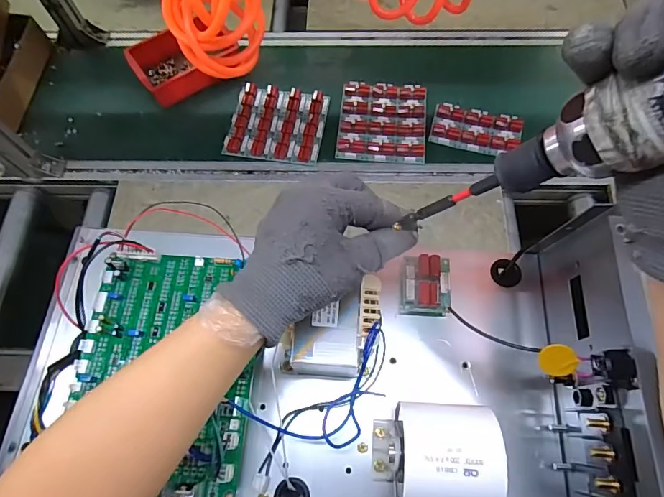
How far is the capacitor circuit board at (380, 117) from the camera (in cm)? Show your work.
Edge pixels: (338, 124), (426, 123)
Actual size ≈ 17.0 cm
Size in the image = sqrt((426 - 338)^2 + (124 - 123)^2) = 88 px
Focal length ≈ 420 px
Distance = focal length * actual size / size in the image = 420 * 17.0 / 88 = 81.1 cm
